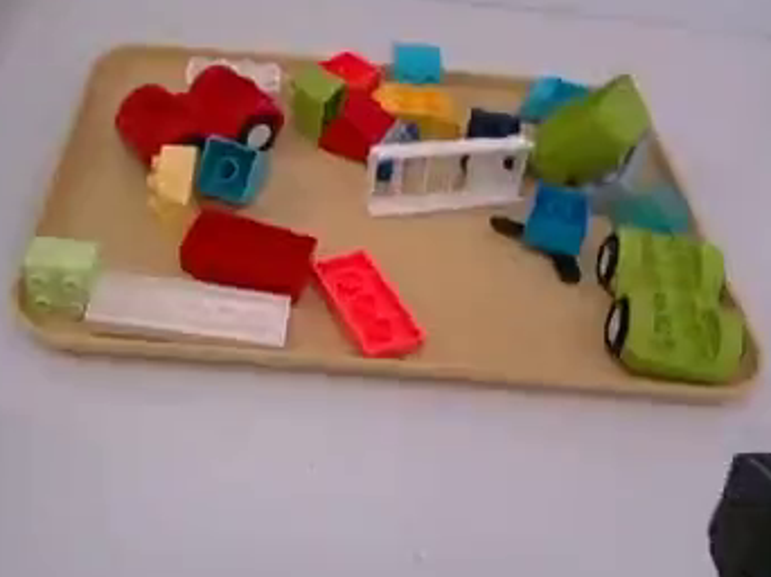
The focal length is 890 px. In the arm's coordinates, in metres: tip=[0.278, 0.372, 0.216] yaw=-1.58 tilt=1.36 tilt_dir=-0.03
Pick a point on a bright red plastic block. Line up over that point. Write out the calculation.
Bright red plastic block: at (368, 307)
Spot straight below the gripper: below the image
Offset right in the image ~ 0.057 m
Offset up in the image ~ 0.257 m
Image right, in the arm's axes = (cos(yaw), sin(yaw)) = (cos(-1.58), sin(-1.58)) = (-0.009, -1.000)
Image up, in the arm's axes = (-sin(yaw), cos(yaw)) = (1.000, -0.009)
Move = offset right * image right + offset up * image up = 0.057 * (-0.009, -1.000) + 0.257 * (1.000, -0.009) = (0.256, -0.059) m
New position = tip + move = (0.278, 0.372) + (0.256, -0.059) = (0.534, 0.313) m
Length of the move = sqrt(0.256**2 + (-0.059)**2) = 0.263 m
Lined up to begin with (within 0.02 m)? 0.263 >= 0.02, so no
